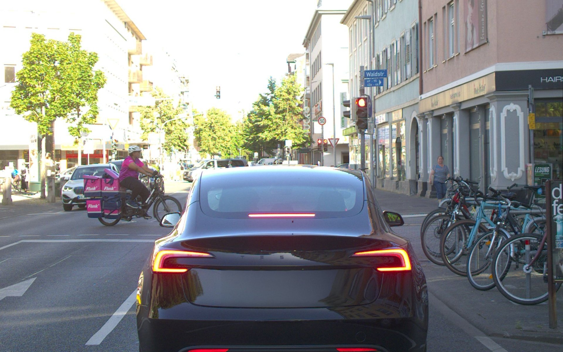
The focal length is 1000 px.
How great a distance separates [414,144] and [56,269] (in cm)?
3118

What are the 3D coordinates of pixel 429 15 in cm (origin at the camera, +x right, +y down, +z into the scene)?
(587, -611, 3932)

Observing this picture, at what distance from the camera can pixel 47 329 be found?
357 inches

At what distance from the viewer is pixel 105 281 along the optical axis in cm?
1277

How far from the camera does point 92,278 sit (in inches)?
511

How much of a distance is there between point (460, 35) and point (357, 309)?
1160 inches

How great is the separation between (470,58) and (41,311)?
24.0 metres

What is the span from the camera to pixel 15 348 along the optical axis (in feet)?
26.8

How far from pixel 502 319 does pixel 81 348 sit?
3961 millimetres

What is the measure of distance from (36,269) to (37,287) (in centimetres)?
237

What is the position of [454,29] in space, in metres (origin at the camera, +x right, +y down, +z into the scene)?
(6.11, -4.94, 35.02)

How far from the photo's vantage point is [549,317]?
9519 mm

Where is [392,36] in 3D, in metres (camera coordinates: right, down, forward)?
(5.72, -6.87, 51.08)

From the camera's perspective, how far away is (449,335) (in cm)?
867

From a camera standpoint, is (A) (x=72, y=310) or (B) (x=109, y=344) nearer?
(B) (x=109, y=344)

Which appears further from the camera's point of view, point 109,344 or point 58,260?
point 58,260

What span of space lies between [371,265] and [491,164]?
81.8 ft

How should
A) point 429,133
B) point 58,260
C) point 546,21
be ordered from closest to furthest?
1. point 58,260
2. point 546,21
3. point 429,133

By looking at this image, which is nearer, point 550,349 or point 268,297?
point 268,297

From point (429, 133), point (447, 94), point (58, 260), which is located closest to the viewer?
point (58, 260)

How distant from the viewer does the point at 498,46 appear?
2818cm

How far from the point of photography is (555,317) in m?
8.83

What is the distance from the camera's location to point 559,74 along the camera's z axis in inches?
1051
